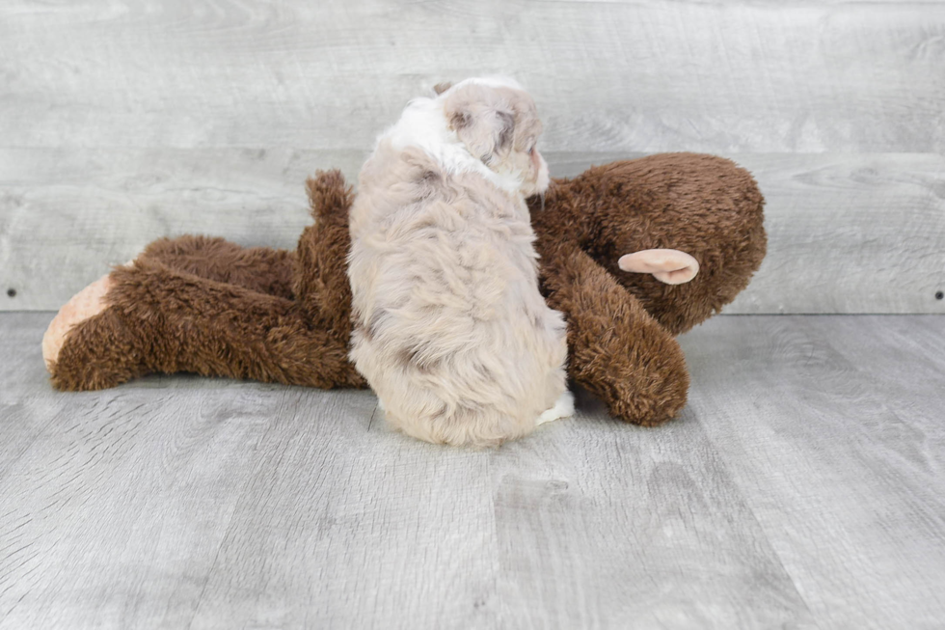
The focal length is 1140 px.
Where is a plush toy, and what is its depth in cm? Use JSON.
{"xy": [309, 287], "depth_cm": 89.5}
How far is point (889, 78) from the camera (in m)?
1.029
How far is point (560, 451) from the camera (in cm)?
80.2
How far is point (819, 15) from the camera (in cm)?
101.1
